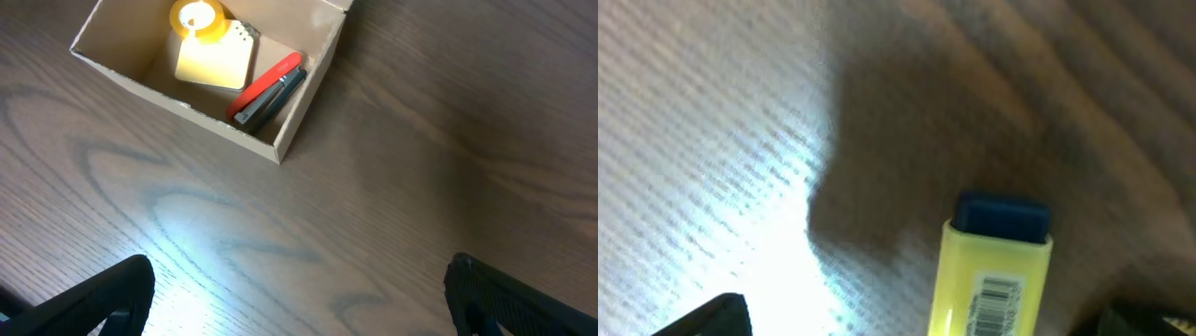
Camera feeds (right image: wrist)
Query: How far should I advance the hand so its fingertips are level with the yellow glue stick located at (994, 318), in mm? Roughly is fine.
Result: 9 millimeters
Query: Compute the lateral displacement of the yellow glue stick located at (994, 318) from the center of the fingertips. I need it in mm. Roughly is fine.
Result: 18 millimeters right
